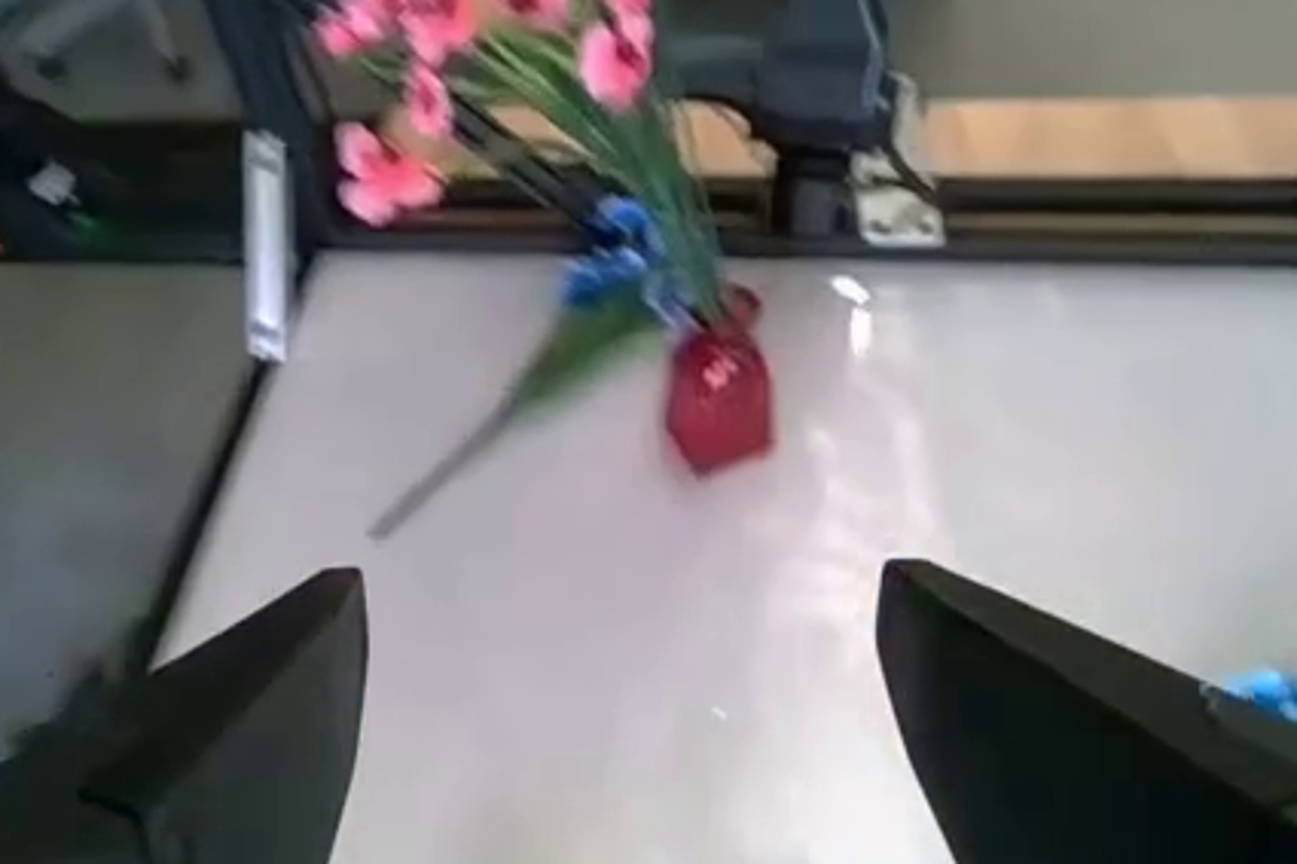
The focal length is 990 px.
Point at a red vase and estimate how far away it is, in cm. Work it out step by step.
Position in the image: (718, 401)
Opposite edges: (669, 380), (770, 380)
Apparent size = 770 − 669 = 101 px
True size ≈ 5.6 cm
Depth = focal length × true size / apparent size = 990 × 5.6 / 101 = 54.9 cm
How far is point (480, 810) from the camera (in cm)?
48.4
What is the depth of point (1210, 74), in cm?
203.3
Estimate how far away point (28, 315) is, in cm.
205.9
